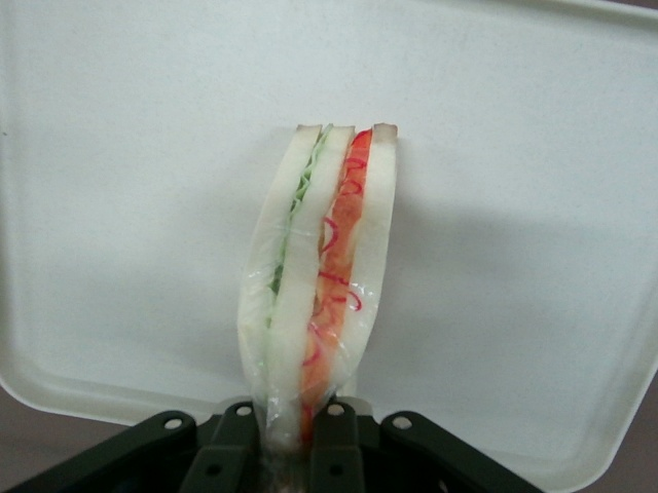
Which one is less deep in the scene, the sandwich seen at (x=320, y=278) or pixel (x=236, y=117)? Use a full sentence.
Comparing how far the sandwich seen at (x=320, y=278) and pixel (x=236, y=117) are from the camera, the nearer is the sandwich seen at (x=320, y=278).
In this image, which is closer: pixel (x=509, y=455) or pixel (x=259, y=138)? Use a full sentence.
The nearer to the camera, of pixel (x=509, y=455) and pixel (x=259, y=138), is pixel (x=259, y=138).
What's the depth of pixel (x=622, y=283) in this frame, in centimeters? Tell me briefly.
Pixel (x=622, y=283) is at a depth of 21.7cm.
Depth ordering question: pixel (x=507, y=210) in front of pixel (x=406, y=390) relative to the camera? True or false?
True.
